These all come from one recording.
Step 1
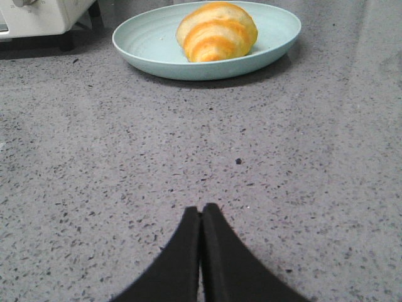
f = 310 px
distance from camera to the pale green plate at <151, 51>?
Approx. 35.4 cm
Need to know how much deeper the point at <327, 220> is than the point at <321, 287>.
Approx. 2.7 cm
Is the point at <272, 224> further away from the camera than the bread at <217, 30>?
No
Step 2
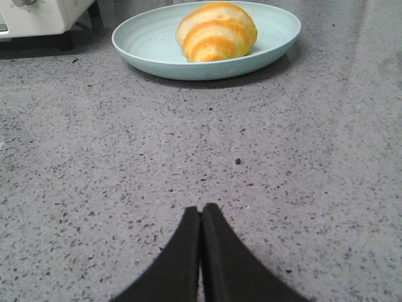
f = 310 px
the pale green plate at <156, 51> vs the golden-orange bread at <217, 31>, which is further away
The pale green plate
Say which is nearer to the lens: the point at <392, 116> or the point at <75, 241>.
The point at <75, 241>
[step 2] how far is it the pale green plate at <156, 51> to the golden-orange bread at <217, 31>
Approx. 9.1 cm
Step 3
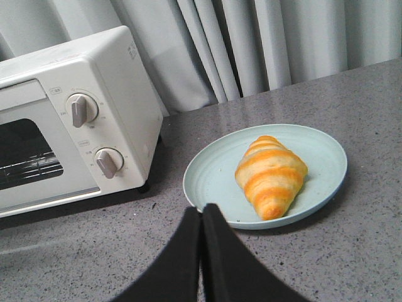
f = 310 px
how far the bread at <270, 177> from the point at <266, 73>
Approx. 35.6 cm
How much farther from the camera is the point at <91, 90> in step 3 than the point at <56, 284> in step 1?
20.8 cm
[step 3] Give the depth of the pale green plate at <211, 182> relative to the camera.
Approx. 42.1 cm
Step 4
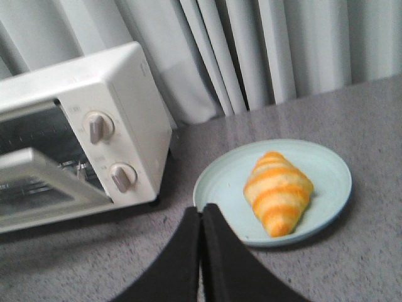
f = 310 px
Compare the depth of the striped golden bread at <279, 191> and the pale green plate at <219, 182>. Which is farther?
The pale green plate
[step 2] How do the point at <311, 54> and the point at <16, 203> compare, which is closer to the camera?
The point at <16, 203>
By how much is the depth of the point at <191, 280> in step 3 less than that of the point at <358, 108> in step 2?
17.2 cm
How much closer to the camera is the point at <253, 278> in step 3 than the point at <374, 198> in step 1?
10.1 cm
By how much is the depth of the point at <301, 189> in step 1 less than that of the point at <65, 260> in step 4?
24.1 cm
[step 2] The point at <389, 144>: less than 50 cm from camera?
Yes
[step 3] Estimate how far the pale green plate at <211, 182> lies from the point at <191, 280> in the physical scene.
Approx. 35.4 cm
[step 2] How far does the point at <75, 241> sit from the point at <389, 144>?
Approx. 19.9 cm
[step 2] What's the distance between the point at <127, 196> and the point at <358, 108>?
Approx. 18.4 cm
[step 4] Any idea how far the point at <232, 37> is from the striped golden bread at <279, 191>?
Approx. 37.1 cm
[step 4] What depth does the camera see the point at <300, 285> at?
Approx. 29.4 cm
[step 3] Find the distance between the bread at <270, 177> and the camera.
Approx. 33.5 cm
